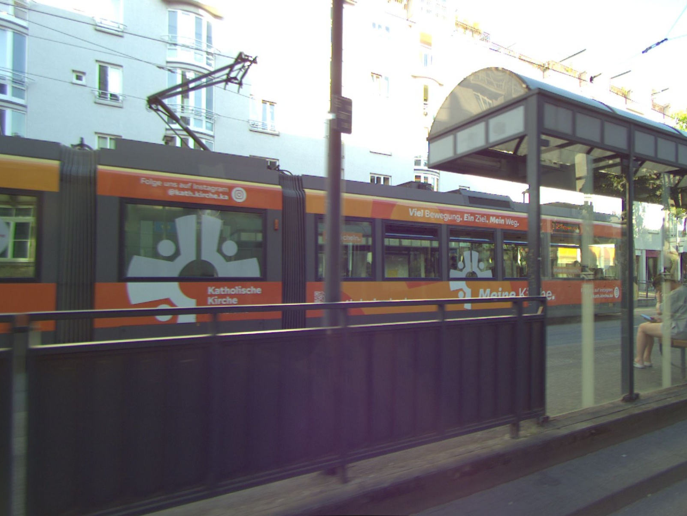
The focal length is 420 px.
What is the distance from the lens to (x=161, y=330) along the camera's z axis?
6.91 meters

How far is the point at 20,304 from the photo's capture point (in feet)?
20.1

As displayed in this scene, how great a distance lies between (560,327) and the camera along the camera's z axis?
403 inches

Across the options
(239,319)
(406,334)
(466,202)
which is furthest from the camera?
(466,202)

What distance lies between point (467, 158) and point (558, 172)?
165 cm

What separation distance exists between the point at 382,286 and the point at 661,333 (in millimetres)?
5349

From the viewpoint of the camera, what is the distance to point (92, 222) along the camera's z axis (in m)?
6.57

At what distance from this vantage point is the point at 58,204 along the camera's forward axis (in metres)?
6.47

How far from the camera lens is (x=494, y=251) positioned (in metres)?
10.5

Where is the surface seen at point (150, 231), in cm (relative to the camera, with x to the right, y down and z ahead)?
(-308, -40, 695)

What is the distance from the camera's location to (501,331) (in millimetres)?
9655

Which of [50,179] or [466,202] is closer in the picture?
[50,179]

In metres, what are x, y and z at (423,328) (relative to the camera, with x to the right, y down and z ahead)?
(1.89, 1.59, 9.87)

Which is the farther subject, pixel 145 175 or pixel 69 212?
pixel 145 175

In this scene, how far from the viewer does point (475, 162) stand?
4767mm

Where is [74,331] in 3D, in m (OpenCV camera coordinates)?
(-4.00, 1.05, 6.49)

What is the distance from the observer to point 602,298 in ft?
41.0

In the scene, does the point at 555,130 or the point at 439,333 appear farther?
the point at 439,333

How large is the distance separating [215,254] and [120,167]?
75.2 inches

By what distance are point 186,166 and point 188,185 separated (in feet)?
1.30

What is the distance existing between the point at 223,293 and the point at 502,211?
715 centimetres

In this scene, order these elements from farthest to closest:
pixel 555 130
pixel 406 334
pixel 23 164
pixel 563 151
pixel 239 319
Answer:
pixel 406 334 > pixel 239 319 > pixel 23 164 > pixel 563 151 > pixel 555 130

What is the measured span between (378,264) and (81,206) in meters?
5.27
